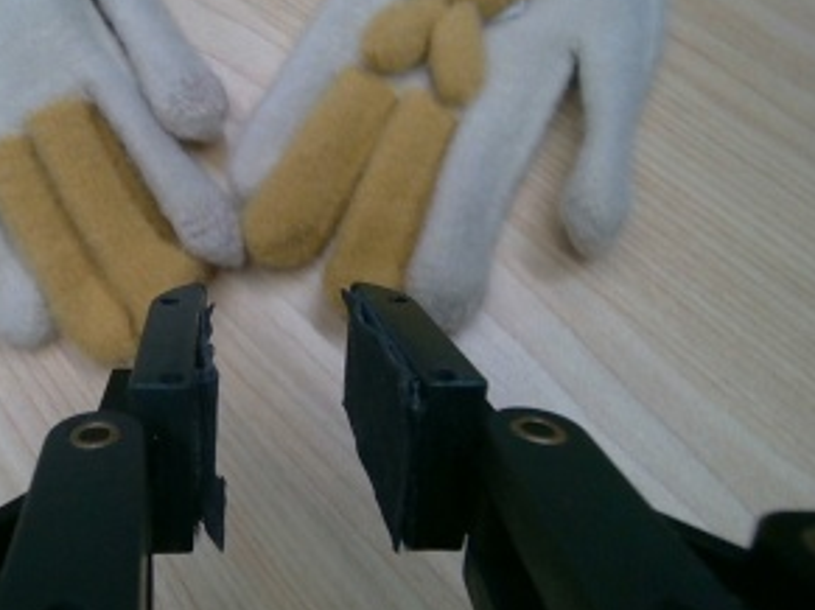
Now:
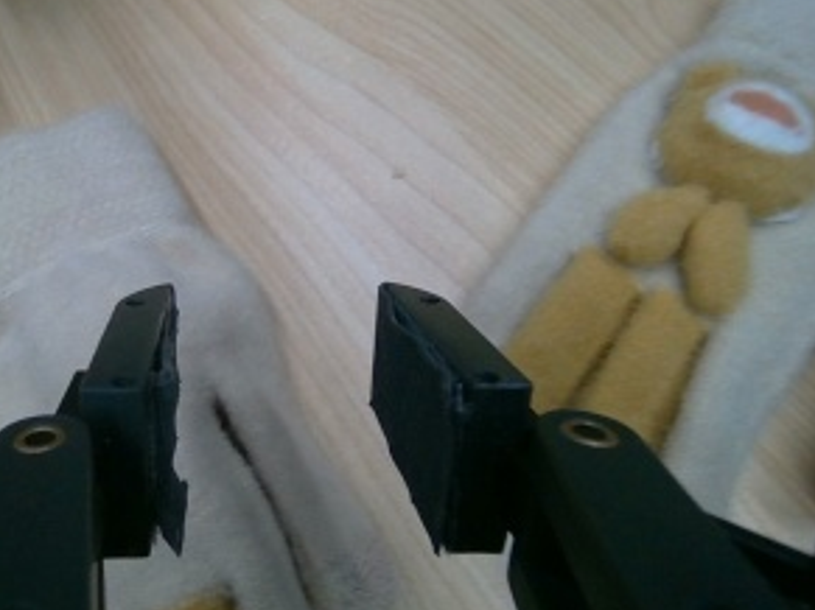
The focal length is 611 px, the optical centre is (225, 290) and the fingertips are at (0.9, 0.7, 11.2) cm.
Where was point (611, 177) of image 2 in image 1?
out of view
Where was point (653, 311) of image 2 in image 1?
[408, 108]
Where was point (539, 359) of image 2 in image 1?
[306, 165]
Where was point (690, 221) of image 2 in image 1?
[430, 23]
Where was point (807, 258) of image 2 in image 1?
[532, 42]
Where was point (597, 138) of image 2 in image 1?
out of view
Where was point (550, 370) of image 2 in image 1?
[318, 175]
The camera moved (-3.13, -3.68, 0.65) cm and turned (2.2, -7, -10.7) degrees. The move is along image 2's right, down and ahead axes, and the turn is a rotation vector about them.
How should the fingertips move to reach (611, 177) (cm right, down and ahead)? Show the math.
Same point in image 1: out of view, so can't triangulate
Estimated depth ≈ 17.4 cm
Right of the camera = (x - centre x) · depth / focal length = (611 - 225) · 17.4 / 611 = 11.0 cm
Down from the camera = (y - centre y) · depth / focal length = (177 - 290) · 17.4 / 611 = -3.2 cm
Offset = (right, down, depth) - fingertips = (11.0, -3.2, 17.4) - (0.9, 0.7, 11.2) = (10.1, -3.9, 6.2) cm
Is that point where the fingertips would close? no
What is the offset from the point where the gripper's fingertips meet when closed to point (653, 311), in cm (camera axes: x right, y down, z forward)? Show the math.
Same point in image 1: (408, 108)
Lens distortion: small
Corrected for the turn = (408, 108) rotated by (-2.2, 7, 10.7) degrees = (521, 170)
Parallax in y = 170 - 311 = -141 px
Pixels from centre = 170 - 290 = -120 px
Depth = (focal length · move down - pixels from centre · move ahead) / parallax = (611 · (-3.68) - (-120) · 0.65) / (-141) = (-2248.48 - (-78)) / (-141) = -2170.48 / (-141) = 15.4 cm
Right of the camera = (x - centre x) · depth / focal length = (653 - 225) · 15.4 / 611 = 10.8 cm
Down from the camera = (y - centre y) · depth / focal length = (311 - 290) · 15.4 / 611 = 0.5 cm
Offset = (right, down, depth) - fingertips = (10.8, 0.5, 15.4) - (0.9, 0.7, 11.2) = (9.9, -0.2, 4.2) cm
Is that point where the fingertips would close? no
